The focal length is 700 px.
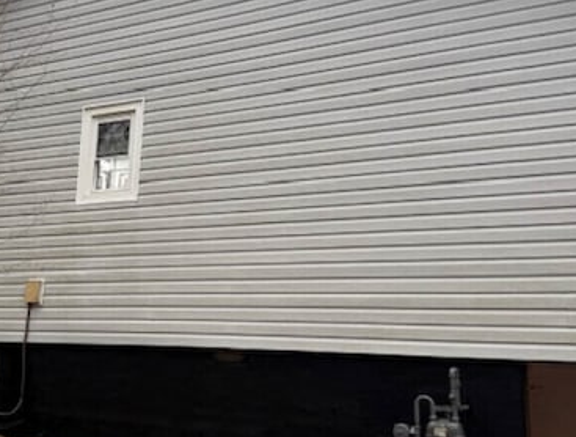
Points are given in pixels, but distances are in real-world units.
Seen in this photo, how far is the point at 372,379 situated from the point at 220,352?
138cm

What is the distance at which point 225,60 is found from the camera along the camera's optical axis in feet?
21.9

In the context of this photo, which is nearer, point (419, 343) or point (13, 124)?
point (419, 343)

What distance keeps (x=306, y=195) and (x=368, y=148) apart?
65cm

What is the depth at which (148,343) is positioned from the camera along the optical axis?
640cm

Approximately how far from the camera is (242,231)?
6.22 metres

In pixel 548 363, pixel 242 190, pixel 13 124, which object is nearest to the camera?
pixel 548 363

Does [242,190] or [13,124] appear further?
[13,124]

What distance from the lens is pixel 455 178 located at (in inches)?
219

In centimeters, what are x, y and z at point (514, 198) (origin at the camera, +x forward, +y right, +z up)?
(537, 167, 15)

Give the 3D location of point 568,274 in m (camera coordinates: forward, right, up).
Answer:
(5.13, 1.96, -0.39)

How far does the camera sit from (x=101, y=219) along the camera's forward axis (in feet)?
22.5

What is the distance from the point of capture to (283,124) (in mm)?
6282

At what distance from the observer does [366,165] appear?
5885mm

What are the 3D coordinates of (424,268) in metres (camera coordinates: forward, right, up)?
(5.53, 1.05, -0.38)

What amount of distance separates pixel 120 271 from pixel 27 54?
297cm

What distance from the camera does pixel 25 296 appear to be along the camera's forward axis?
699 cm

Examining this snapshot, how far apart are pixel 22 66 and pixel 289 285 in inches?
166

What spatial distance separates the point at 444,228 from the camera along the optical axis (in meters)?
5.52

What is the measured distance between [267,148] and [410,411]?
2.52 metres

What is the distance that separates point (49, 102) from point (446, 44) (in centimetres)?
425

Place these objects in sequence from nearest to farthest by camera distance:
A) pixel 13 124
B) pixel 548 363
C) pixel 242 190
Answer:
pixel 548 363
pixel 242 190
pixel 13 124
